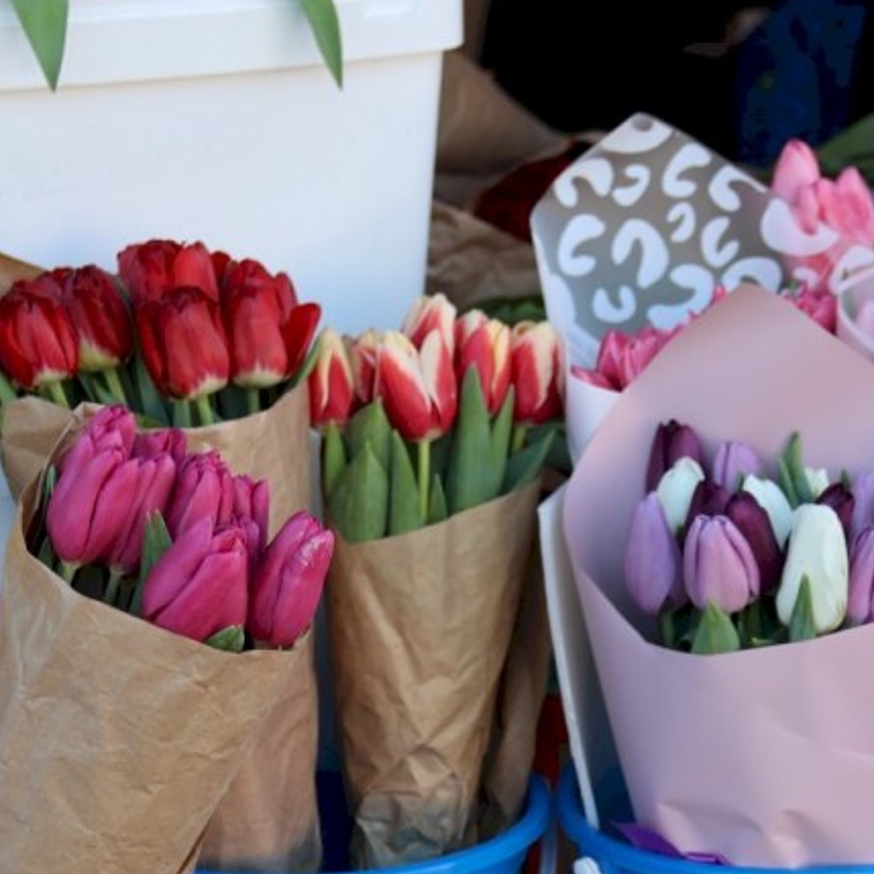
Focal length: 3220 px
2.5 meters — is the brown paper wrapping at <290, 728> closer than that to the camera?
A) Yes B) No
A

The flower bunch tied at <783, 540> is how far from the camera?
A) 6.1 meters B) 0.9 meters C) 1.7 meters D) 3.2 meters
C

Which has more distance from the camera: pixel <559, 239> or pixel <129, 693>?
A) pixel <559, 239> B) pixel <129, 693>
A

Estimate how far from the lens pixel <274, 174> is.
A) 1.9 meters B) 3.4 meters C) 1.0 meters D) 6.2 meters
A

Can you tell if pixel <860, 447> is more than 0.8 meters away from the camera?
A) Yes B) No
A

